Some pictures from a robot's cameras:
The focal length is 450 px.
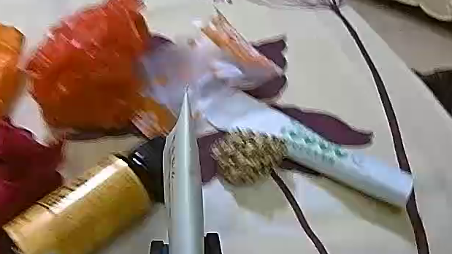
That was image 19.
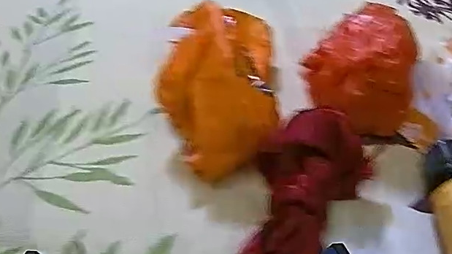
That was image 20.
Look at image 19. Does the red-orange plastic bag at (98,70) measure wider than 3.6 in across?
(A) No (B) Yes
(A)
